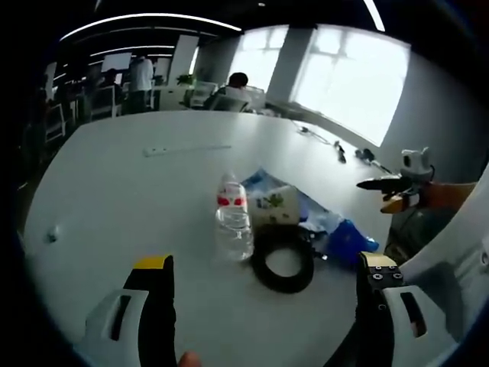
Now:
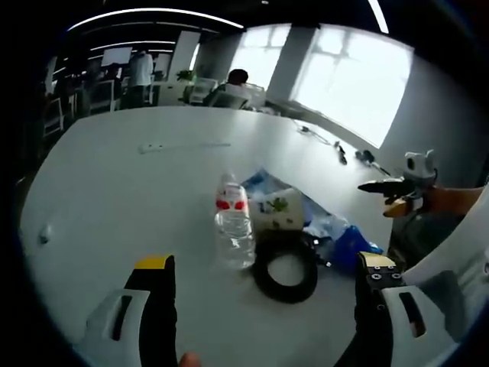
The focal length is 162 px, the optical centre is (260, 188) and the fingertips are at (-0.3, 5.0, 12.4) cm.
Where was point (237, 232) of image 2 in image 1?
[237, 225]
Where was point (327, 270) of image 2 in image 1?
[323, 263]
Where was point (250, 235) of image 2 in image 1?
[249, 229]
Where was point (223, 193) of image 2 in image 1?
[223, 191]
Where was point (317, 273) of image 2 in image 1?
[313, 265]
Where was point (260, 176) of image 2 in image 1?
[259, 175]
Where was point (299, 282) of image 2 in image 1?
[296, 273]
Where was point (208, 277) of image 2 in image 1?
[210, 268]
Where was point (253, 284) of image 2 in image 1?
[252, 275]
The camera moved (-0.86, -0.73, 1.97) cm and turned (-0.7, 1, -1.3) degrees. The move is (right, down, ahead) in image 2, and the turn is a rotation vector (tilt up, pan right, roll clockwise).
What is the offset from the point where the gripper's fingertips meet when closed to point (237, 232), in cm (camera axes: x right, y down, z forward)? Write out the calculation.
Same point in image 1: (237, 225)
Lens distortion: small
Without the rotation = (237, 225) rotated by (0.7, -1, 1.3) degrees = (233, 222)
Disparity in y = 222 - 232 = -10 px
Pixels from centre = 222 - 188 = 34 px
Depth = (focal length × move down - pixels from centre × move ahead) / disparity = (162 × (-0.73) - 34 × 1.97) / (-10) = (-118.26 - 66.98) / (-10) = -185.24 / (-10) = 18.5 cm
Right of the camera = (x - centre x) × depth / focal length = (237 - 260) × 18.5 / 162 = -2.6 cm
Down from the camera = (y - centre y) × depth / focal length = (232 - 188) × 18.5 / 162 = 5.0 cm
Offset = (right, down, depth) - fingertips = (-2.6, 5.0, 18.5) - (-0.3, 5.0, 12.4) = (-2.3, 0.0, 6.1) cm
Between the fingers? no
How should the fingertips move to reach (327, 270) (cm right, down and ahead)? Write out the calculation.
Same point in image 1: (323, 263)
Lens distortion: too large to triangulate
Depth by eye ≈ 23.9 cm
Right of the camera ≈ 11.7 cm
Down from the camera ≈ 14.2 cm
Offset = (right, down, depth) - fingertips = (11.7, 14.2, 23.9) - (-0.3, 5.0, 12.4) = (12.0, 9.2, 11.5) cm
Between the fingers? no
